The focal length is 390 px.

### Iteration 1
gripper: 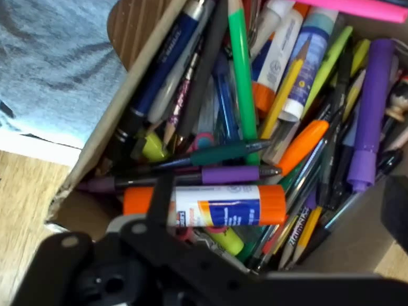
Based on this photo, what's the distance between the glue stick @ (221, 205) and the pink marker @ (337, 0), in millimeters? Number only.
144
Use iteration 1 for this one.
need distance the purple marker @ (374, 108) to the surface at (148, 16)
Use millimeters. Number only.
182
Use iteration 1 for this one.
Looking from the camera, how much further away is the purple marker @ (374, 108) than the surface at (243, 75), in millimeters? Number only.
46

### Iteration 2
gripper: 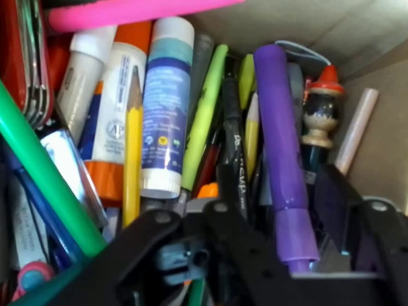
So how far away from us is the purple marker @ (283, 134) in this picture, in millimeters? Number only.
191
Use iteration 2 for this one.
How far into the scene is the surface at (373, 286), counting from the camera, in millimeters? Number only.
92
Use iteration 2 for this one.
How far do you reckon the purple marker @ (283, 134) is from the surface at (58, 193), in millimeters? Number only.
107
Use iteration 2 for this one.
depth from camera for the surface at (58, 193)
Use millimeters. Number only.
147
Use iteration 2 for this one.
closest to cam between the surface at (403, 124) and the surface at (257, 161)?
surface at (403, 124)
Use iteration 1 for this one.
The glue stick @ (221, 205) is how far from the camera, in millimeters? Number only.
249
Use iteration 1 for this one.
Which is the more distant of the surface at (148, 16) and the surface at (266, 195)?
surface at (148, 16)
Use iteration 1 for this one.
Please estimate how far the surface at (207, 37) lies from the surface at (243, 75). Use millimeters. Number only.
34
